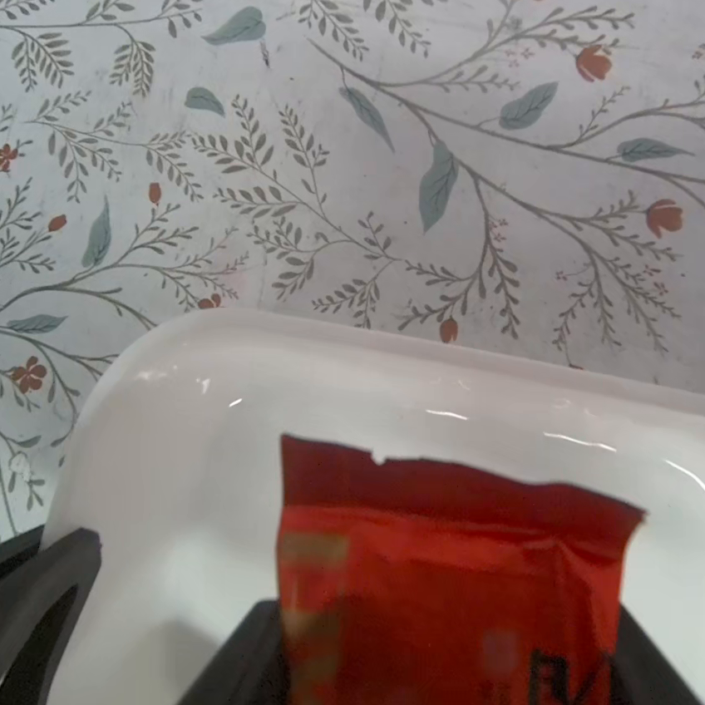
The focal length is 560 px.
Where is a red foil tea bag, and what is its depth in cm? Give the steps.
Pixel: (446, 571)
Endpoints: (284, 631), (615, 645)
Apparent size = sqrt((615 - 284)**2 + (645 - 631)**2) = 331 px
True size ~ 4.9 cm
Distance = focal length * true size / apparent size = 560 * 4.9 / 331 = 8.3 cm
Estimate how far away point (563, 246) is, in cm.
24.3
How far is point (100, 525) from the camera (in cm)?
19.8
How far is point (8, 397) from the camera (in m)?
0.260
